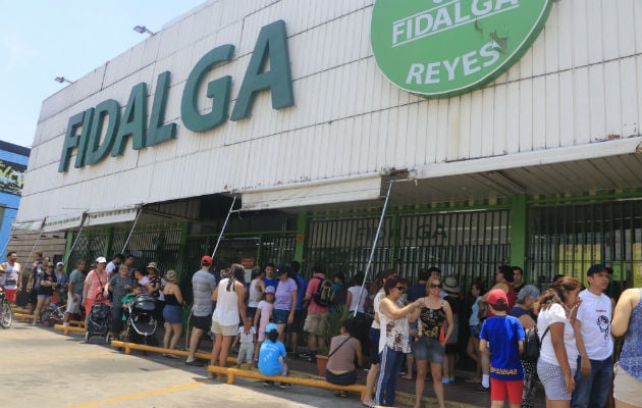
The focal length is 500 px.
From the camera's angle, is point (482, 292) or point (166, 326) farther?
point (166, 326)

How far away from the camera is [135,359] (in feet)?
28.3

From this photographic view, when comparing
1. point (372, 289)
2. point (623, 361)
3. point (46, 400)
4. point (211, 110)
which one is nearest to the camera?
point (623, 361)

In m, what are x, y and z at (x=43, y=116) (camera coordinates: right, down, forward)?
(-10.66, -3.35, 19.06)

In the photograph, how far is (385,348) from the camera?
5754 millimetres

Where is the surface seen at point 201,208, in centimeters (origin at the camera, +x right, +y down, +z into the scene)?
(-321, 12, 1332)

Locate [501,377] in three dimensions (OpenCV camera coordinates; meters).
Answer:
(1.77, 1.70, 4.84)

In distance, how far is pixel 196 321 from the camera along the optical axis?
8289 millimetres

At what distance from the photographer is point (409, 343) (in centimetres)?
588

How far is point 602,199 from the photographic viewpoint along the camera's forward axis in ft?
23.9

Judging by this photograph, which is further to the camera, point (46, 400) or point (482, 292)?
point (482, 292)

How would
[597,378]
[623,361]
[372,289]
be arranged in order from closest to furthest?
[623,361]
[597,378]
[372,289]

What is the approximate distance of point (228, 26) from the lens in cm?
1152

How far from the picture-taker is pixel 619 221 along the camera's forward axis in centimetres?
716

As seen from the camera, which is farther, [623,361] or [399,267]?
[399,267]

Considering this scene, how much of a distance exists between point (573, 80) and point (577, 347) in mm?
3261

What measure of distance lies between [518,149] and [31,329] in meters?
11.3

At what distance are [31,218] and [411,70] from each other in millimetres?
15594

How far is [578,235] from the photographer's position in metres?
7.50

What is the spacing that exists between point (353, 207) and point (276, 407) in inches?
204

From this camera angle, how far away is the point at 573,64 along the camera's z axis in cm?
604

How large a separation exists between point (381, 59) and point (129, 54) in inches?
393

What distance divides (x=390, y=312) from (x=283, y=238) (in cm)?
637
